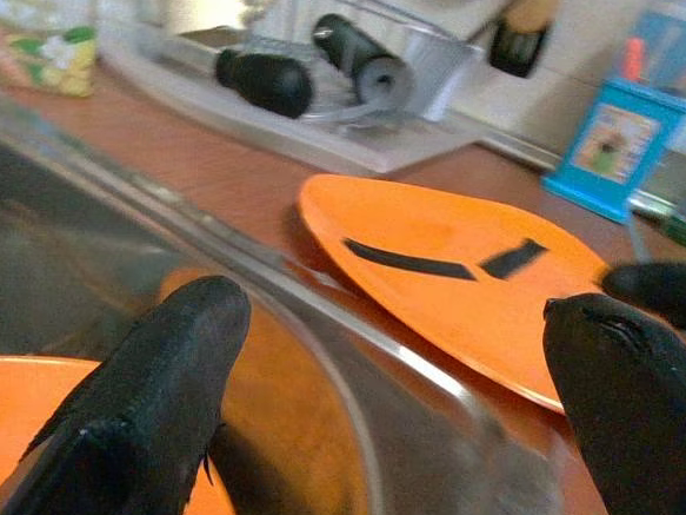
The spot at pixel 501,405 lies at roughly 18.0 centimeters from the camera.
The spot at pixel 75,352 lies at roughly 26.0 centimeters from the camera.
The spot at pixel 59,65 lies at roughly 32.2 centimeters from the camera.
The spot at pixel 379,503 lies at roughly 13.3 centimeters from the camera.
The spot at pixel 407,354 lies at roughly 18.8 centimeters from the camera.
